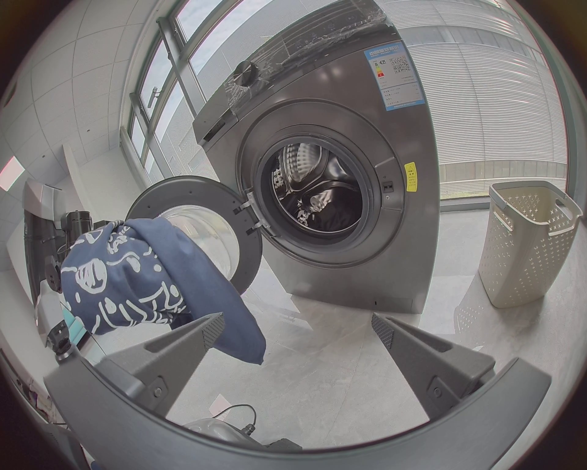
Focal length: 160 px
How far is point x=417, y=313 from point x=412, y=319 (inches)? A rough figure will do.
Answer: 1 inch
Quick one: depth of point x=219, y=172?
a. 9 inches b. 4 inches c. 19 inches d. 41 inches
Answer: c
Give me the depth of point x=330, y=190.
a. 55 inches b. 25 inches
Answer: b
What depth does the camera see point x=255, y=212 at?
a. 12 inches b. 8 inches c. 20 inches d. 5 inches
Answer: c
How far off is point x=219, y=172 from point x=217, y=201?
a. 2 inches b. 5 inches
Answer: b
